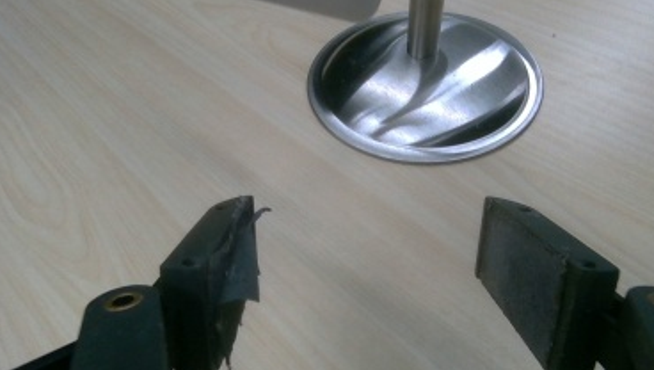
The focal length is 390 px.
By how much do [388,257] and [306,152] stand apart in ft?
0.261

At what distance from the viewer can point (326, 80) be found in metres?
0.251

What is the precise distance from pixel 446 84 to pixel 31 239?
0.834ft

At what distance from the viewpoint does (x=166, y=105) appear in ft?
0.866

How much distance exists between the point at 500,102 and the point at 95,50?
0.306 meters

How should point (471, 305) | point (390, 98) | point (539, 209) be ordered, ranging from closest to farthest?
point (471, 305), point (539, 209), point (390, 98)

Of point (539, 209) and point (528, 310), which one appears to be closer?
point (528, 310)

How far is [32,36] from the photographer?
0.336 metres

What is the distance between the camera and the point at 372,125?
22.6 centimetres

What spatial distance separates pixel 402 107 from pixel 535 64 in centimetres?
9.1

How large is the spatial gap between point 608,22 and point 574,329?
0.281 metres

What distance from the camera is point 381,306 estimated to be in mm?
169

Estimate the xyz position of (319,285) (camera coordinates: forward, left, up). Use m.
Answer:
(0.178, 0.004, -0.047)

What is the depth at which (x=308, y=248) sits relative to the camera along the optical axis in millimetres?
190

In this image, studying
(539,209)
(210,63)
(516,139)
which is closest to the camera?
(539,209)

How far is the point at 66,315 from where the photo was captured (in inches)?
7.26

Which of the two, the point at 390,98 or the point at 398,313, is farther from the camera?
the point at 390,98

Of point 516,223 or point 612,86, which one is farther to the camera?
point 612,86

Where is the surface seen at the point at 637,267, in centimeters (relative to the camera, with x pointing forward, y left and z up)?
(16.7, -13.7, -3.7)

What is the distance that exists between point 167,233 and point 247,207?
0.128 meters

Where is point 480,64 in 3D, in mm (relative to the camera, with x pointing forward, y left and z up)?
(241, -96, 75)

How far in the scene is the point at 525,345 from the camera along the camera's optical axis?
0.153 metres

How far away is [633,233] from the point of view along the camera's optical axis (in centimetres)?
17.5
